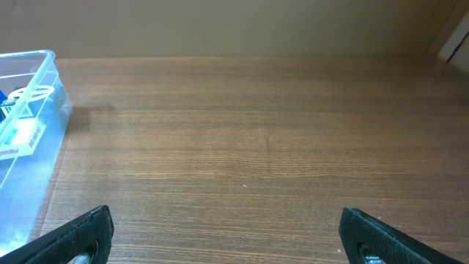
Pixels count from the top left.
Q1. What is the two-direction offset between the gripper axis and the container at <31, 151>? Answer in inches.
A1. Left by 9.4 in, down by 2.6 in

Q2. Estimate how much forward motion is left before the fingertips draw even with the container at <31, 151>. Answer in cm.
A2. 16.9 cm

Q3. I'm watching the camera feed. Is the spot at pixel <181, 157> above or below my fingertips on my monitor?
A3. Above

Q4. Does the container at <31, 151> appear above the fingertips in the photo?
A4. Yes

